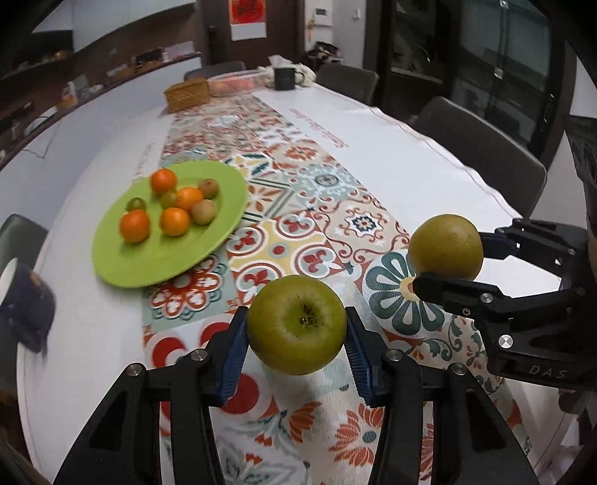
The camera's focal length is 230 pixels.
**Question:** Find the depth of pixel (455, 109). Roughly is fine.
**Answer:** 37 centimetres.

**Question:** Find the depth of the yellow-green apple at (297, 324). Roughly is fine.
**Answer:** 10 centimetres.

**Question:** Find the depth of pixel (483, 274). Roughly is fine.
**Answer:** 20 centimetres.

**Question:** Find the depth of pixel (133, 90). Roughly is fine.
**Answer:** 107 centimetres.

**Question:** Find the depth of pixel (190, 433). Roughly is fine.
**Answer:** 4 centimetres.

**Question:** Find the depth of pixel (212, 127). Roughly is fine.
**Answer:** 46 centimetres.

